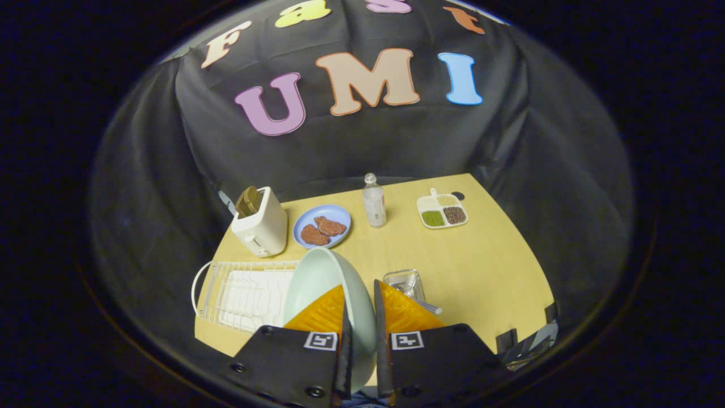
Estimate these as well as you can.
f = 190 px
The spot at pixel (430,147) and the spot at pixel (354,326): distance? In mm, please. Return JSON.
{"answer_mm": 787}
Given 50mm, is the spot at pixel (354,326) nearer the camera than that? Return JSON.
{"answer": false}
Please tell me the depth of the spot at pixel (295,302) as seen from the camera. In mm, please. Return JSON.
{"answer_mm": 202}
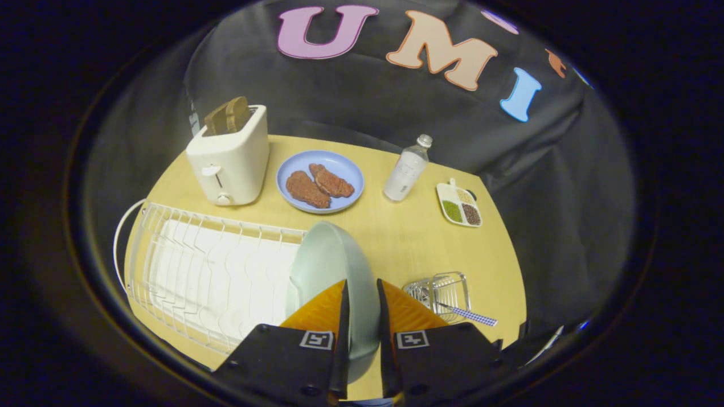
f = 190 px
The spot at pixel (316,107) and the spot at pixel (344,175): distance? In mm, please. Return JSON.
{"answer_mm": 340}
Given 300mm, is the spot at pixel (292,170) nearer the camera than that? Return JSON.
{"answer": false}
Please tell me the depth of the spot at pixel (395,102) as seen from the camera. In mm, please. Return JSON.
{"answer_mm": 534}
